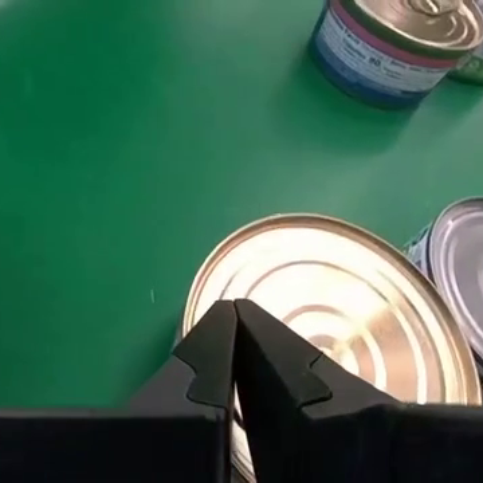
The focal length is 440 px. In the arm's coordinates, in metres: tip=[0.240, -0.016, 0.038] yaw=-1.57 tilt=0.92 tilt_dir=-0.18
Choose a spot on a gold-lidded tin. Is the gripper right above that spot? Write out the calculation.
Gold-lidded tin: at (342, 315)
Spot straight below the gripper: (196, 370)
Error right in the image ≈ 0.039 m
Error up in the image ≈ 0.011 m
Image right, in the arm's axes = (cos(yaw), sin(yaw)) = (cos(-1.57), sin(-1.57)) = (0.001, -1.000)
Image up, in the arm's axes = (-sin(yaw), cos(yaw)) = (1.000, 0.001)
Move = error right · image right + error up · image up = 0.039 · (0.001, -1.000) + 0.011 · (1.000, 0.001) = (0.011, -0.039) m
New position = tip + move = (0.240, -0.016) + (0.011, -0.039) = (0.251, -0.055) m
Distance to move = √(0.011² + (-0.039)²) = 0.041 m
Lined up (within 0.02 m)? 0.041 ≥ 0.02, so no
